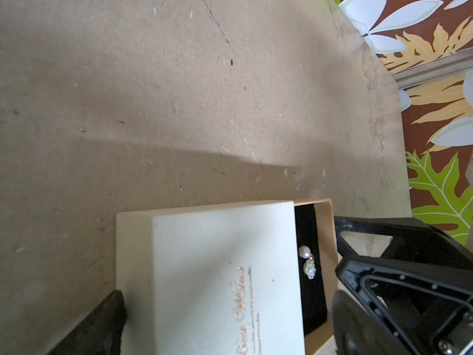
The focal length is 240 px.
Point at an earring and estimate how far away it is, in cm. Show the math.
Position in the image: (308, 270)
Endpoints: (303, 245), (312, 278)
Size in pixels = √((312 - 303)² + (278 - 245)²) = 34 px
Actual size ≈ 2.4 cm
Depth = focal length · actual size / size in pixels = 240 · 2.4 / 34 = 16.9 cm
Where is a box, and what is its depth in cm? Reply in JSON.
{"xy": [209, 278], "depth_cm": 9.2}
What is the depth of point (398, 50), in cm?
52.1
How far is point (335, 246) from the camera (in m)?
0.188
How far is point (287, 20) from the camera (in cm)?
23.5
